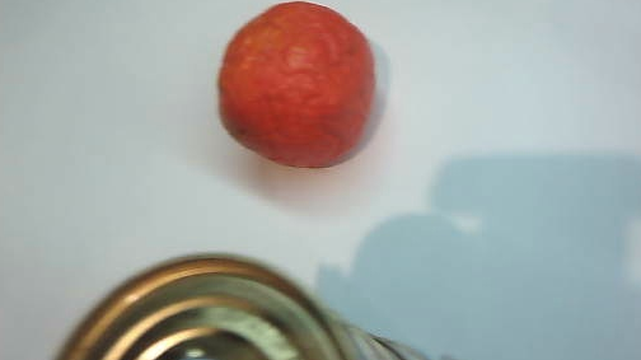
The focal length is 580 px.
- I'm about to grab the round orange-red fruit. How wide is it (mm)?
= 68
